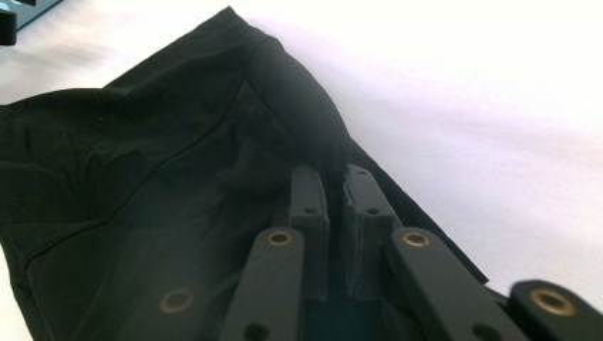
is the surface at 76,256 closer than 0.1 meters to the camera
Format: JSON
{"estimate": false}
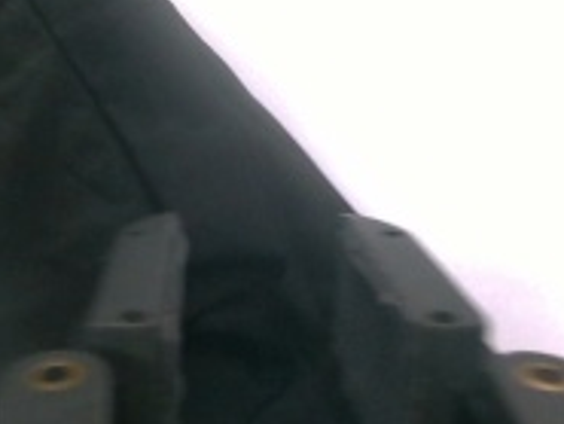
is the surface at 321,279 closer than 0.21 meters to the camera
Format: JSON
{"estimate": true}
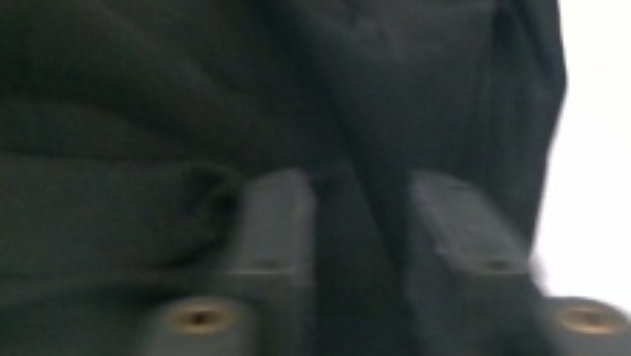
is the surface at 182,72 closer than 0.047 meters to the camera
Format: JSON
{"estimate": false}
